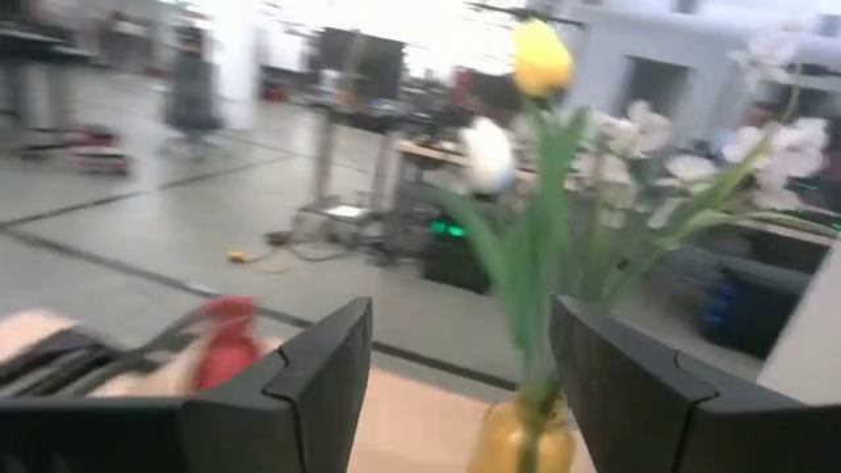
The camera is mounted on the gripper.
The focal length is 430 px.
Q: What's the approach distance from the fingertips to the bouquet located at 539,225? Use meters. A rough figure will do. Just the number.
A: 0.16
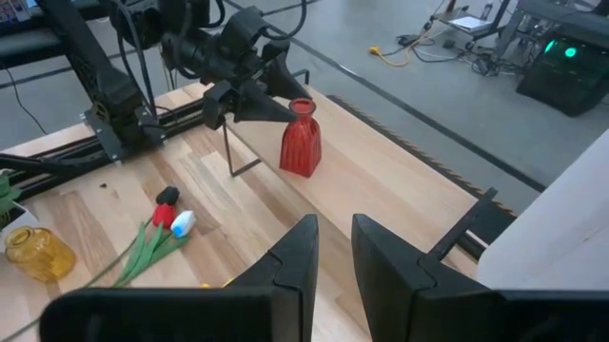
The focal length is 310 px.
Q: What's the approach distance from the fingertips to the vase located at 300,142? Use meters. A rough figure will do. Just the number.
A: 0.33
